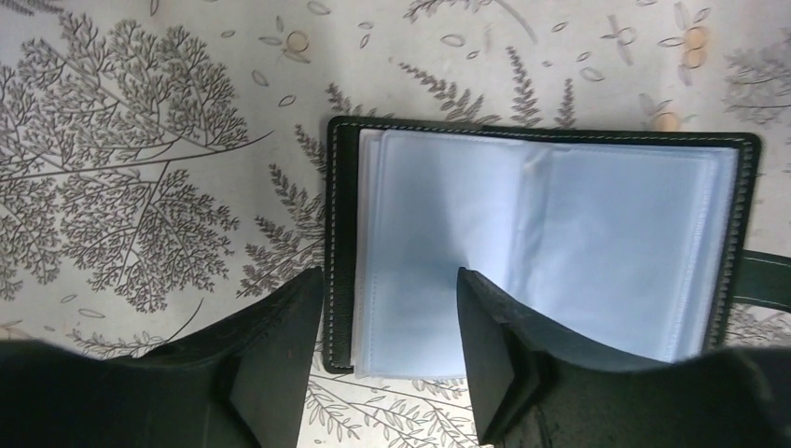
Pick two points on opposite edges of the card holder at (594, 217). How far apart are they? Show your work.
True size ~ 18.1 cm
Edges: (327, 245), (732, 262)
Apparent size = sqrt((732 - 327)**2 + (262 - 245)**2) = 405 px
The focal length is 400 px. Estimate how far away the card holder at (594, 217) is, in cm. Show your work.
Distance = focal length * true size / apparent size = 400 * 18.1 / 405 = 17.9 cm
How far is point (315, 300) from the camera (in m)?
0.135
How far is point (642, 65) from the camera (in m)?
0.165
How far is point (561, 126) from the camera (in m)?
0.165
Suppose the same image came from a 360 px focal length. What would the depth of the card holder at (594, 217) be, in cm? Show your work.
Distance = focal length * true size / apparent size = 360 * 18.1 / 405 = 16.1 cm
